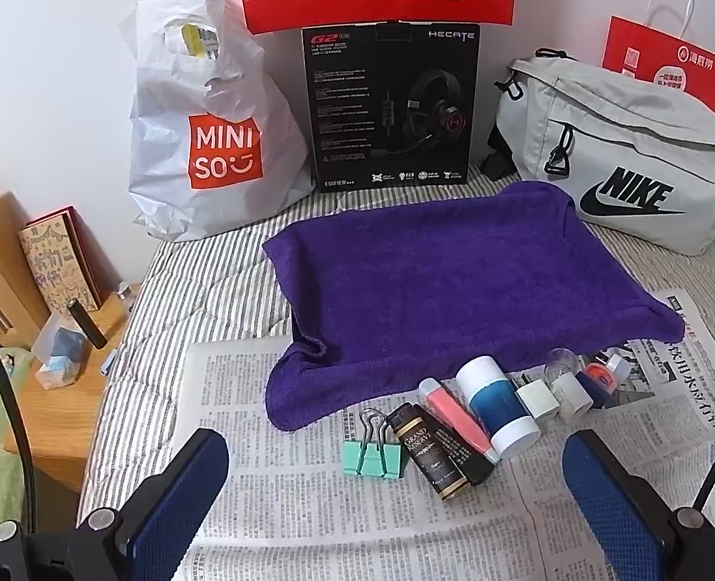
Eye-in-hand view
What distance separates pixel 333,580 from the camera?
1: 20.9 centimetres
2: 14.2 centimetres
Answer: 1: 20.9 centimetres
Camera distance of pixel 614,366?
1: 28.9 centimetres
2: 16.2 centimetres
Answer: 1: 28.9 centimetres
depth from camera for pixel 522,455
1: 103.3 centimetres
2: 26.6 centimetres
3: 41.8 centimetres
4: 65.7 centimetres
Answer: 2: 26.6 centimetres
